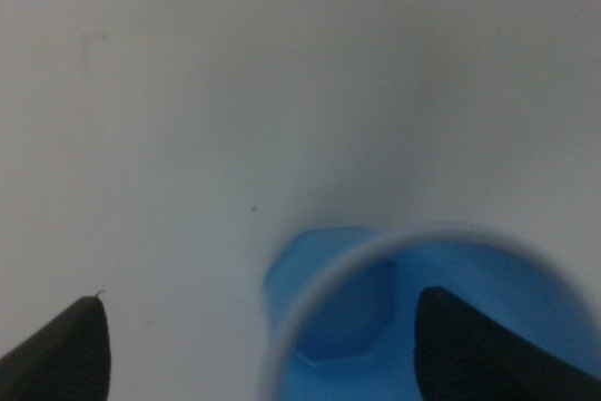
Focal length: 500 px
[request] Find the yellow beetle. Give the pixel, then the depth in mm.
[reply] can't see any yellow beetle
